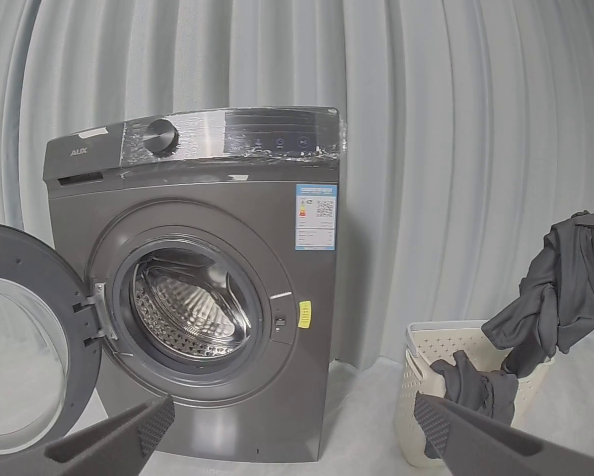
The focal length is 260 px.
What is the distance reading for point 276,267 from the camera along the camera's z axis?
17.83 inches

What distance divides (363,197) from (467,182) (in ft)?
1.332

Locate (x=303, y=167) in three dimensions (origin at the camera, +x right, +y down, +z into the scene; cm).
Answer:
(1.1, -11.4, 41.8)

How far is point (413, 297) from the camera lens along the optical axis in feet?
3.097

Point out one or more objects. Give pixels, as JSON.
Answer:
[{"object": "garment", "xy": [559, 298]}]

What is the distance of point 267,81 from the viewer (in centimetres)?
80.4

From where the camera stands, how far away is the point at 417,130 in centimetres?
86.3

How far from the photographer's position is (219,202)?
424 mm

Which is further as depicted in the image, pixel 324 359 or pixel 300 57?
pixel 300 57

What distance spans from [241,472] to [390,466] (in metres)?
0.419

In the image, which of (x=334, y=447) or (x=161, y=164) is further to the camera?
(x=334, y=447)

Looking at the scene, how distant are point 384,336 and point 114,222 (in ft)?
3.454

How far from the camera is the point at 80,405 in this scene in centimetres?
36.9

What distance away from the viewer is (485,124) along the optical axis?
2.602ft

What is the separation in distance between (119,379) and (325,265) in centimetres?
55.6

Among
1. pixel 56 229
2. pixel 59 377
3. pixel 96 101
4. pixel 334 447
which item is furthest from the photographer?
pixel 96 101

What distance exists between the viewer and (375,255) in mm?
881

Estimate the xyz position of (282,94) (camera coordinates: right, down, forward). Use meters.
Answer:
(-0.046, -0.495, 0.840)
